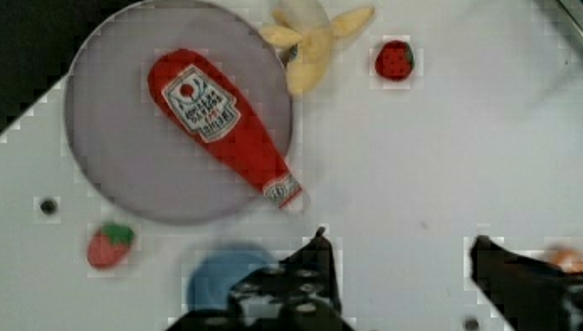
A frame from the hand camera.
Estimate depth: pixel <519, 123>.
A. 1136 mm B. 593 mm C. 2173 mm

B

Estimate depth: pixel <237, 46>.
A. 298 mm B. 571 mm C. 155 mm D. 81 mm

B

Estimate depth: pixel <210, 172>.
A. 2485 mm B. 583 mm C. 1204 mm D. 283 mm

B

